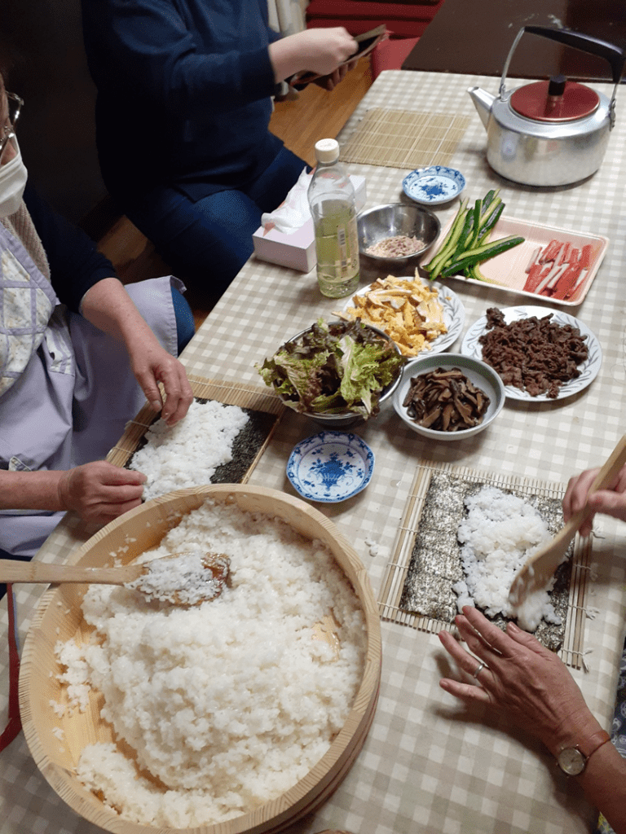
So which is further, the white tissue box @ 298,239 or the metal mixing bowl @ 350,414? the white tissue box
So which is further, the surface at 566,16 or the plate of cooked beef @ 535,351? the surface at 566,16
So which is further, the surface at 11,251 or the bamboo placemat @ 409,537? the surface at 11,251
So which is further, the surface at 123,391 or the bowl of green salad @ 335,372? the surface at 123,391
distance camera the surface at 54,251 141.3 centimetres
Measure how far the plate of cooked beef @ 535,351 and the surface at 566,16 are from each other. 110.2 centimetres
